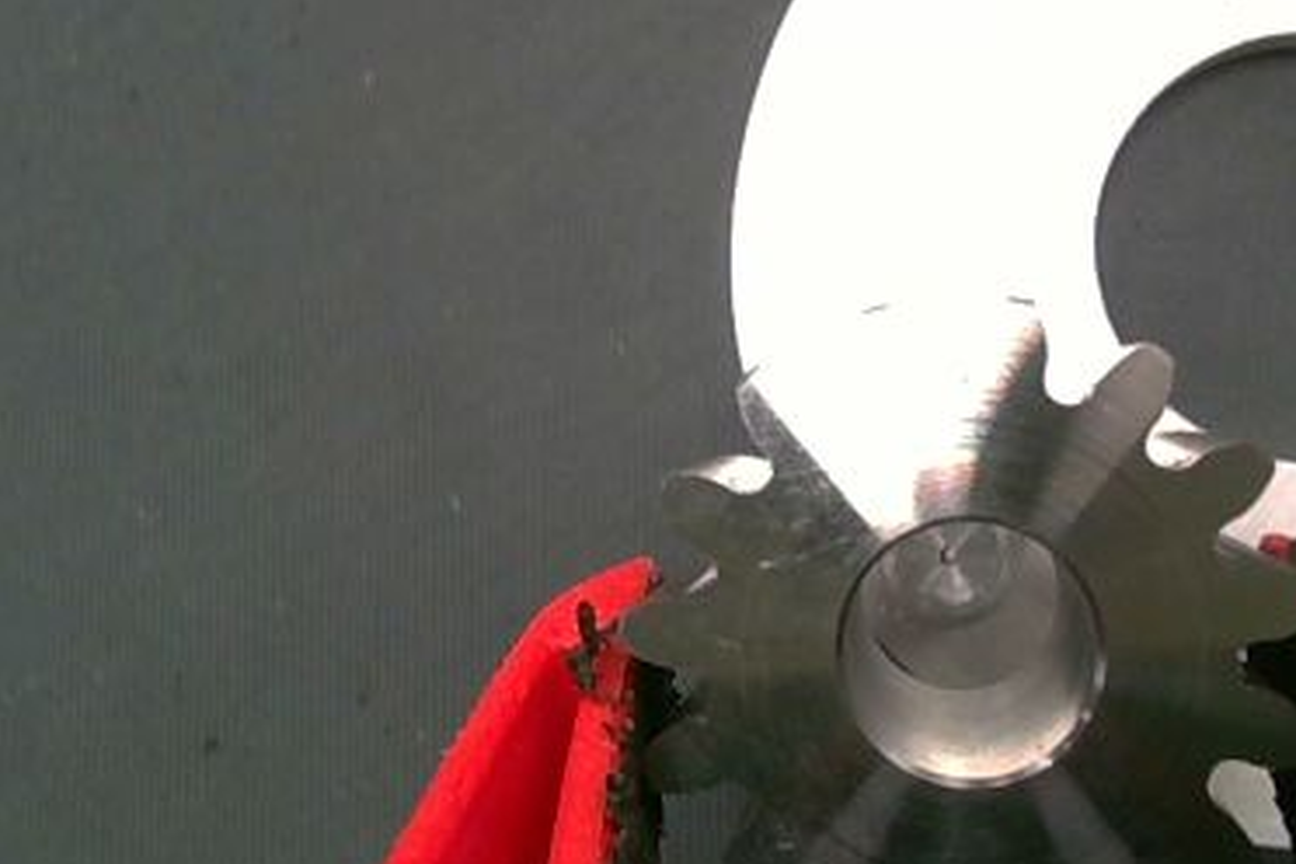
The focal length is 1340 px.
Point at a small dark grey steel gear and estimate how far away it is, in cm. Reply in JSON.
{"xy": [973, 618], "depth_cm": 8.6}
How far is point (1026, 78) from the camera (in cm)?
16.5
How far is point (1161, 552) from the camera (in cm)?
7.9
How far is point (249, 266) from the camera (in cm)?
17.8
